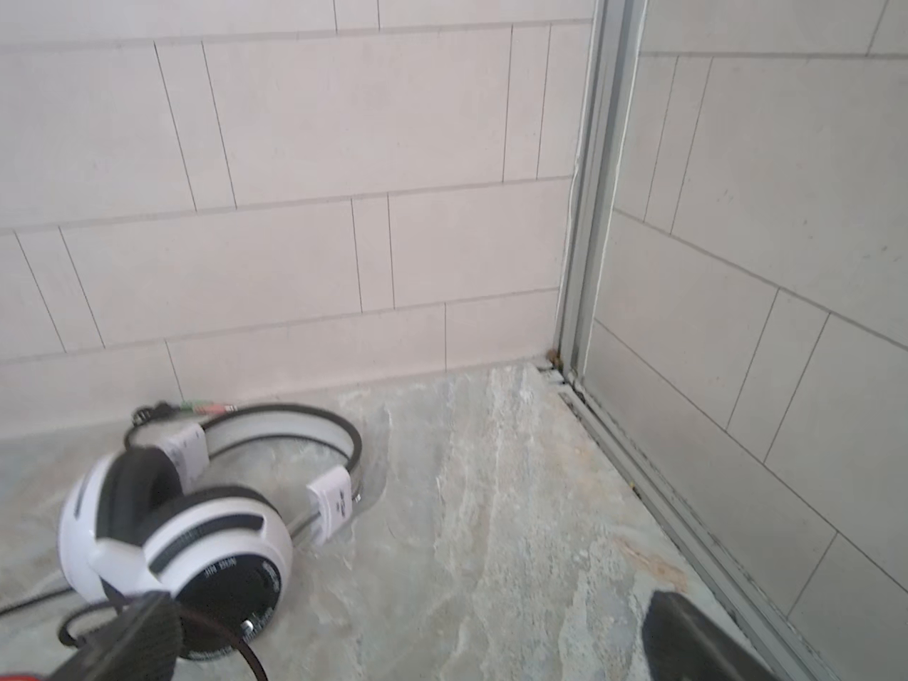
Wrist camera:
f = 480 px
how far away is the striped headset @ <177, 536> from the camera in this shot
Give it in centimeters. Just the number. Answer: 27.4
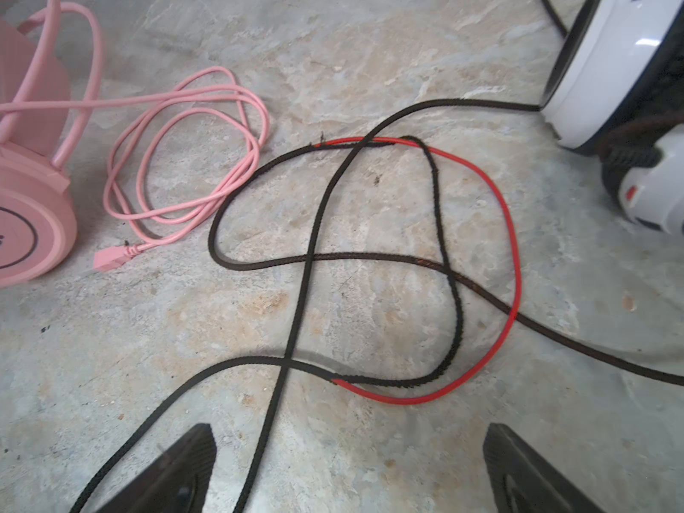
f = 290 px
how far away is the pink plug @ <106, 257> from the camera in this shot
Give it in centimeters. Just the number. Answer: 22.8
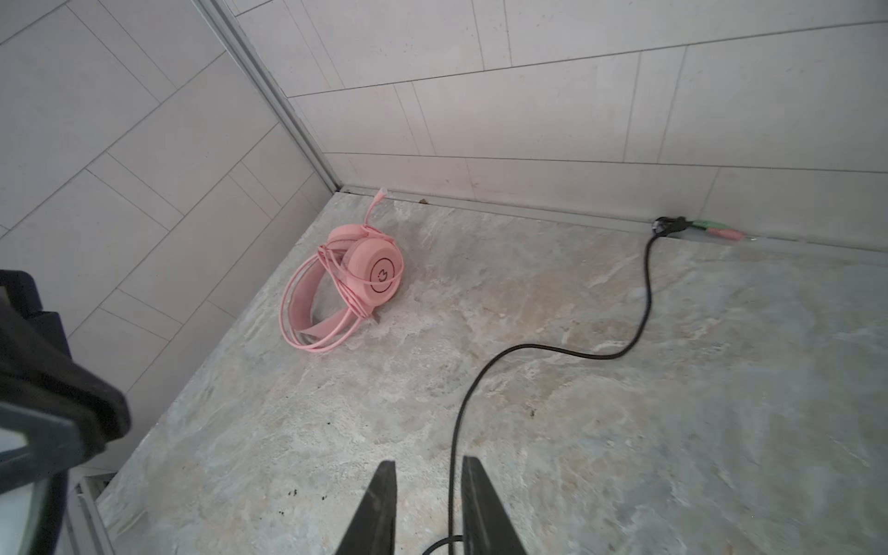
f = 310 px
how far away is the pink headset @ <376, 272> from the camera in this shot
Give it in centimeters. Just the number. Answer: 46.6
